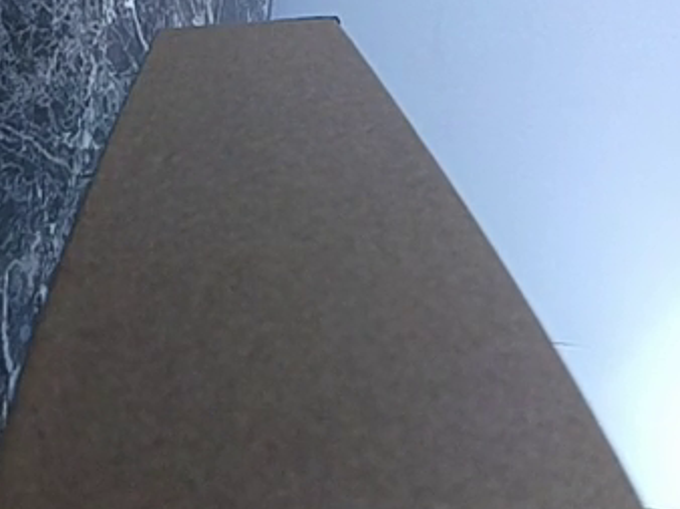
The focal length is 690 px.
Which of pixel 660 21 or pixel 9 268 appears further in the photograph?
pixel 660 21

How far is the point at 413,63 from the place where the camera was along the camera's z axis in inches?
32.07

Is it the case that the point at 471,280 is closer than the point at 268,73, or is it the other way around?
the point at 471,280

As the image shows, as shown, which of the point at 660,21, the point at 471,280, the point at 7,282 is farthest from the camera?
the point at 660,21

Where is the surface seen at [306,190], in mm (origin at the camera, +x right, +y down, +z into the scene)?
(-5, -10, 103)

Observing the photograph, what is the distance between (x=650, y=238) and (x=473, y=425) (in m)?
0.825

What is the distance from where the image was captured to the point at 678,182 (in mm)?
797

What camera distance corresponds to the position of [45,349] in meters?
0.072

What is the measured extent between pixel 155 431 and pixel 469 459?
0.098 ft

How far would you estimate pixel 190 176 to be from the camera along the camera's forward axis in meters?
0.107

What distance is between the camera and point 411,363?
71 mm

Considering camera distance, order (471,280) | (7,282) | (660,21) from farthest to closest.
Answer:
(660,21) > (7,282) > (471,280)

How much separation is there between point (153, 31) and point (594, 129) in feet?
1.931

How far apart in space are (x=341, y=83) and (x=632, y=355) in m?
0.768

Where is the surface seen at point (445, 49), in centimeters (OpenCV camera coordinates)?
(12.9, -25.1, 81.3)

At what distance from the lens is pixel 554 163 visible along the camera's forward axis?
0.806 meters

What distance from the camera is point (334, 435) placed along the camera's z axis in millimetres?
63

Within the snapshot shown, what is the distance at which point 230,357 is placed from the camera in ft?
0.236

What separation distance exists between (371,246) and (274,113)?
0.049 meters

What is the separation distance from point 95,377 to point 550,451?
4.7 centimetres

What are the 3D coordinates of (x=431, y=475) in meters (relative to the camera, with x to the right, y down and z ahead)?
(0.008, 0.020, 0.059)

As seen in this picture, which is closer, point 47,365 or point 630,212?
point 47,365

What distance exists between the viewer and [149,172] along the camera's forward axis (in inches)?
4.26
